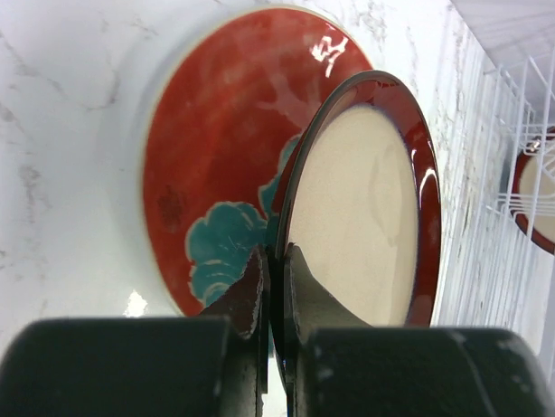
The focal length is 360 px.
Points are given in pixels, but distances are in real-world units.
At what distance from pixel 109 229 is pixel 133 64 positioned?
8.4 cm

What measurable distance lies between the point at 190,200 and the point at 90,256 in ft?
0.181

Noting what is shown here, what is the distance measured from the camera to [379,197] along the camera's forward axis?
0.726ft

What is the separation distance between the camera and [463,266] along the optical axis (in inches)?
17.91

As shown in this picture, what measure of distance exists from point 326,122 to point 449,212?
314 millimetres

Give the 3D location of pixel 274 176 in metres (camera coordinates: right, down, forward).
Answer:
(-0.002, -0.020, 0.229)

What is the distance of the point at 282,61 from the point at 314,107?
41 mm

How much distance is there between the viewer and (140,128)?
0.604 feet

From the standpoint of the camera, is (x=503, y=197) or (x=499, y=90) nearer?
(x=499, y=90)

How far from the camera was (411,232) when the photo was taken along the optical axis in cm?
26.2

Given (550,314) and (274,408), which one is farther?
(550,314)

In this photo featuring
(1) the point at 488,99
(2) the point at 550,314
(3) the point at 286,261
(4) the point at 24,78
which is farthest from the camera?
(2) the point at 550,314

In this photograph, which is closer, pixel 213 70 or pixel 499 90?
pixel 213 70

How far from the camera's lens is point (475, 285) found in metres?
0.485

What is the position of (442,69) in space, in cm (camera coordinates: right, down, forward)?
(17.9, -15.1, 37.8)

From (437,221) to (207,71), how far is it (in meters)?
0.203

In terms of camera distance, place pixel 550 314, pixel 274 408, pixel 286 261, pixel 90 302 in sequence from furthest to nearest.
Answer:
pixel 550 314, pixel 90 302, pixel 286 261, pixel 274 408

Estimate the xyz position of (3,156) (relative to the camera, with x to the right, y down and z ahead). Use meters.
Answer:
(-0.115, -0.022, 0.149)

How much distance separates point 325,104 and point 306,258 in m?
0.070

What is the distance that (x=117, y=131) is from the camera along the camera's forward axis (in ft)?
0.582

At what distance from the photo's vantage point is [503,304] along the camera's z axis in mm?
567

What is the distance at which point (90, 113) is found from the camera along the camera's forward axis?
0.169 m

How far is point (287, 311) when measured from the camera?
82 mm
